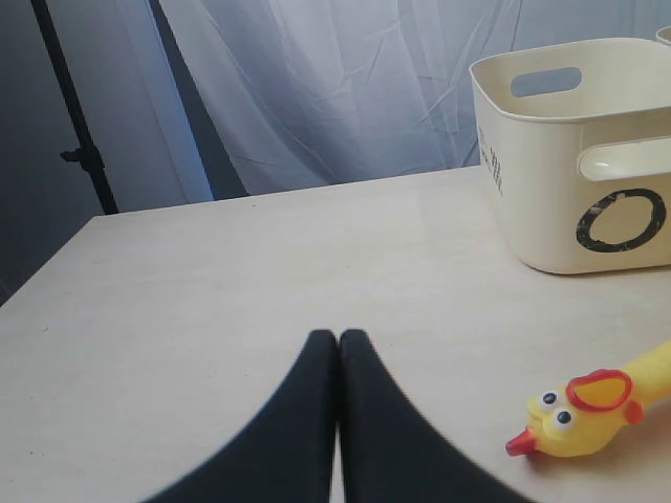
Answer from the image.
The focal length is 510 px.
**Question:** please estimate depth for the spot at column 434, row 25
Answer in inches.
**Answer:** 29.5 in

**Question:** Find the distance between the spot at column 134, row 305 and the camera. Answer in inches.
**Answer:** 20.6 in

**Question:** Estimate how far from the lens the spot at column 214, row 453 is. Answer in inches.
**Answer:** 13.6 in

**Question:** Is the spot at column 432, row 362 more distant from the camera than 10 in?
**Answer:** yes

**Question:** What's the front-to-back distance from the spot at column 133, row 353 to the spot at column 553, row 47, relative to the camera, in inches?
**Answer:** 4.8 in

**Question:** What is the distance between the camera and the spot at column 263, row 241, in inches?
**Answer:** 23.5 in

